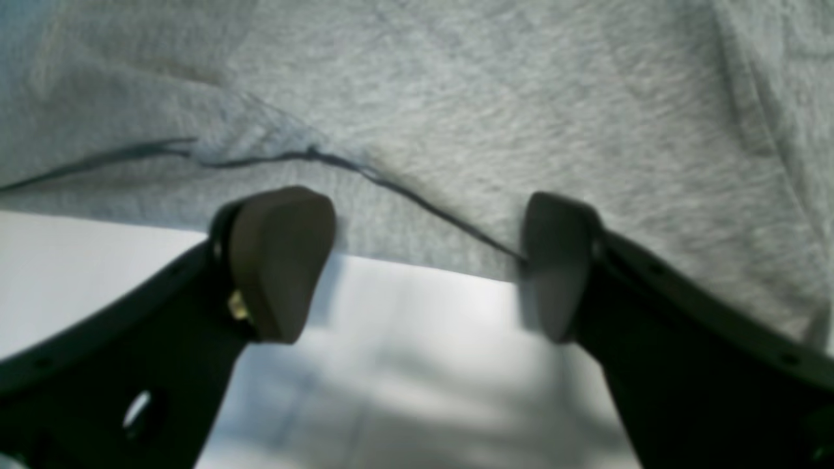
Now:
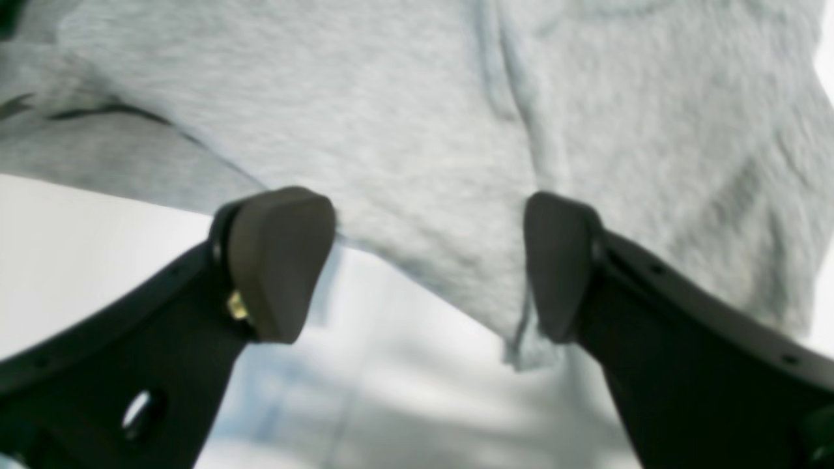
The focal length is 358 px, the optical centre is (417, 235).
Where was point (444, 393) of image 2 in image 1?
[442, 398]
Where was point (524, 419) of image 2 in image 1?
[515, 420]
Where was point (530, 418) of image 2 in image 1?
[521, 419]
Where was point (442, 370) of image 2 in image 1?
[440, 376]
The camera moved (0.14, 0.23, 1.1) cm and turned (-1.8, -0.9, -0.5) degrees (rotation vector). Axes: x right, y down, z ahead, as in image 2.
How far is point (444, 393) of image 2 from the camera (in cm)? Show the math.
Same point in image 1: (442, 398)
Lens distortion: small
With the camera's turn undone = (442, 398) rotated by (1.8, 0.9, 0.5) degrees = (446, 385)
Shift in y = 385 - 393 = -8 px, too small to triangulate
Estimated depth ~ 10.7 cm
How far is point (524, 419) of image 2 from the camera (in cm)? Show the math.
Same point in image 1: (515, 420)
Lens distortion: small
With the camera's turn undone = (515, 420) rotated by (1.8, 0.9, 0.5) degrees = (518, 408)
Shift in y = 408 - 419 = -11 px
Pixels from centre = 408 - 235 = 173 px
Depth = (focal length * move down - pixels from centre * move ahead) / shift = (358 * 0.23 - 173 * 1.1) / (-11) = (82.34 - 190.3) / (-11) = -107.96 / (-11) = 9.8 cm
